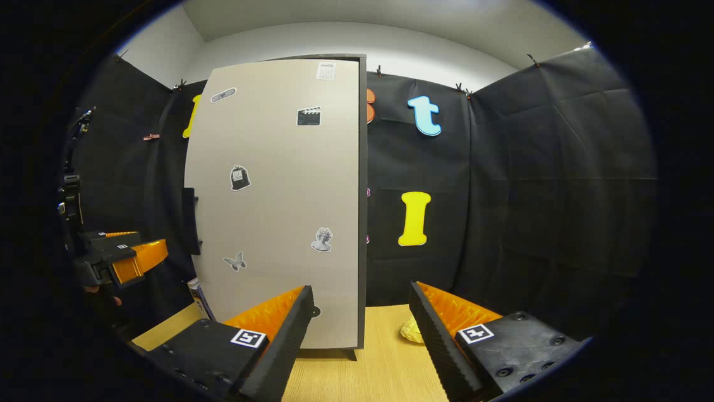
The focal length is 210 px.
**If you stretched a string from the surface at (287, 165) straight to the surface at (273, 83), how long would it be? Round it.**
My estimate is 20 centimetres.

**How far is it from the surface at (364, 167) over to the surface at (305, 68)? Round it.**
Somewhere around 27 centimetres.

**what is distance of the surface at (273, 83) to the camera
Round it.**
Roughly 31 centimetres from the viewpoint.

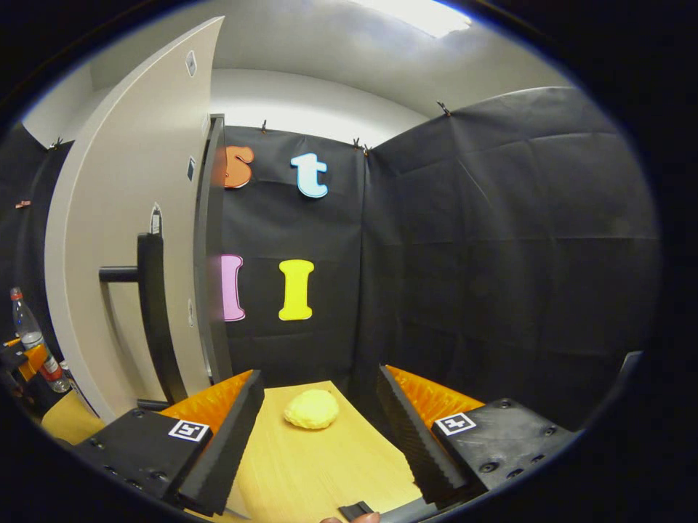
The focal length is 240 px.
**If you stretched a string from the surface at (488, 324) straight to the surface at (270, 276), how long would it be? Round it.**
My estimate is 85 centimetres.

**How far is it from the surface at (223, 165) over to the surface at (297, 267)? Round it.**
Somewhere around 62 centimetres.

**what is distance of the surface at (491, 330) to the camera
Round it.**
Roughly 56 centimetres from the viewpoint.

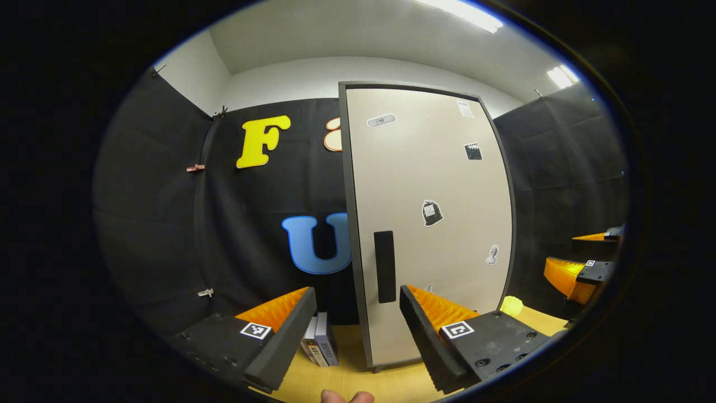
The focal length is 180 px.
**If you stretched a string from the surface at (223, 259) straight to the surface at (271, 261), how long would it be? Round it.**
My estimate is 27 centimetres.

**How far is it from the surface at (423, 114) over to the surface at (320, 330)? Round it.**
Somewhere around 70 centimetres.

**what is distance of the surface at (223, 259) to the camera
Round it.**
Roughly 67 centimetres from the viewpoint.

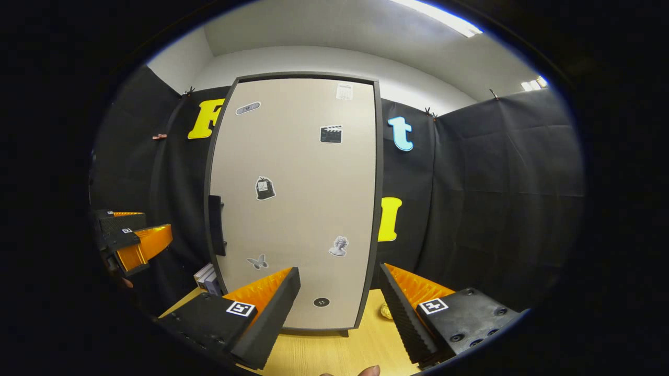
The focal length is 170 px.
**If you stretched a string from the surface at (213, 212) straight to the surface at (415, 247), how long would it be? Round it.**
My estimate is 117 centimetres.

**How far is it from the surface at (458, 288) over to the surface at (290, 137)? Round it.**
Somewhere around 109 centimetres.

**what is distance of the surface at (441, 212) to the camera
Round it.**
Roughly 90 centimetres from the viewpoint.

